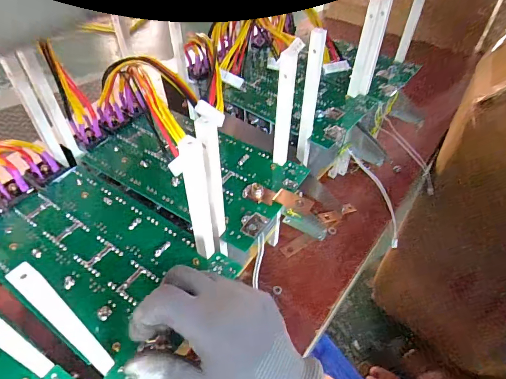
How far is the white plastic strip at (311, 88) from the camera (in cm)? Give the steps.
Opposite edges: (318, 28), (301, 162)
Real span ≈ 15.4 cm
Apparent span = √((318 - 301)² + (162 - 28)²) = 135 px
Focal length ≈ 360 px
Depth = focal length × real span / apparent span = 360 × 15.4 / 135 = 41.1 cm
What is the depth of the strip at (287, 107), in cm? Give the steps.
Opposite edges: (288, 48), (281, 165)
Real span ≈ 11.9 cm
Apparent span = √((288 - 281)² + (165 - 48)²) = 117 px
Depth = focal length × real span / apparent span = 360 × 11.9 / 117 = 36.6 cm
